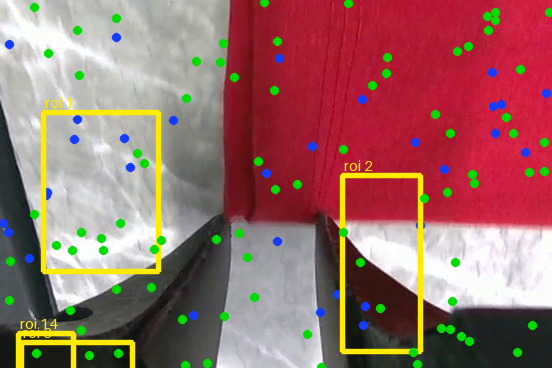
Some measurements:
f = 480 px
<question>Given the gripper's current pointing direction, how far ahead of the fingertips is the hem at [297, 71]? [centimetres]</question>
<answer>About 1.8 centimeters.</answer>
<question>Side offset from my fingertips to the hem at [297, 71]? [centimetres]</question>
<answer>About 0.7 centimeters to the right.</answer>
